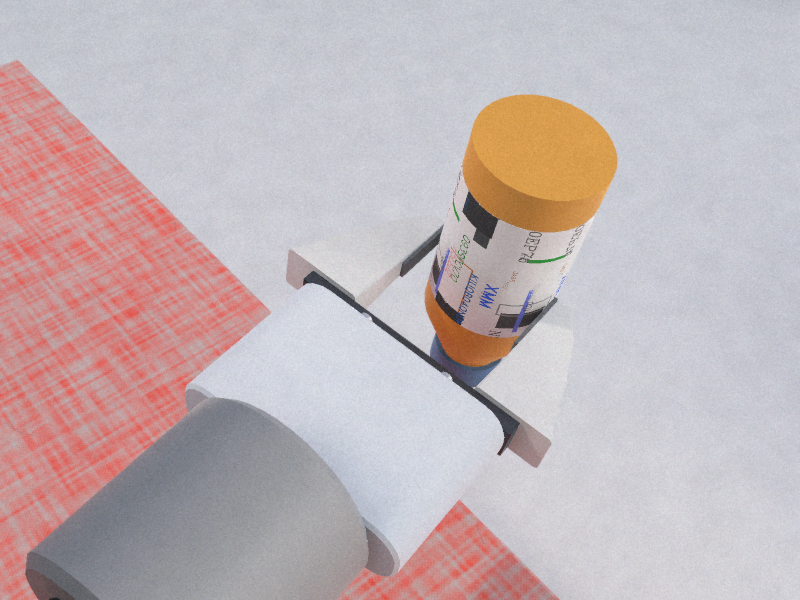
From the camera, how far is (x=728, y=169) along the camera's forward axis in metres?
1.88

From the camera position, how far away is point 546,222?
30.3 cm

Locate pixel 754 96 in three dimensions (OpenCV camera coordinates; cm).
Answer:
(76.2, -43.8, 205.4)

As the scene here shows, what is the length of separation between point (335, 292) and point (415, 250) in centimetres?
3.9

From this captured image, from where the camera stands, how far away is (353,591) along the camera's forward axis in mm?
406

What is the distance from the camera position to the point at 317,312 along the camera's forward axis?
0.32 meters

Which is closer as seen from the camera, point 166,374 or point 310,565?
point 310,565

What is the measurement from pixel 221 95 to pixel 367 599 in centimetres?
177.7

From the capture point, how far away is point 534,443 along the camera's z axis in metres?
0.31

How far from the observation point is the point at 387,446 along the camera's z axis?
29.1 cm

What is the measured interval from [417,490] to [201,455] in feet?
0.22

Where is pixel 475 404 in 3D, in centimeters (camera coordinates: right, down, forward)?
(2.4, 3.3, 30.5)

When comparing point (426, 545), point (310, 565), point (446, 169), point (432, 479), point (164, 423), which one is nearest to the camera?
point (310, 565)

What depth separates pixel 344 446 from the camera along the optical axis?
0.29 m

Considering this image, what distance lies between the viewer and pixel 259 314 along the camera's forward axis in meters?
0.52

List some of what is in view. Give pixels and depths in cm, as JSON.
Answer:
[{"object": "bottle", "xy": [513, 226], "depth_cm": 30.7}]

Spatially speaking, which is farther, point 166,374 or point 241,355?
point 166,374

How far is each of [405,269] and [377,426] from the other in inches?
3.00
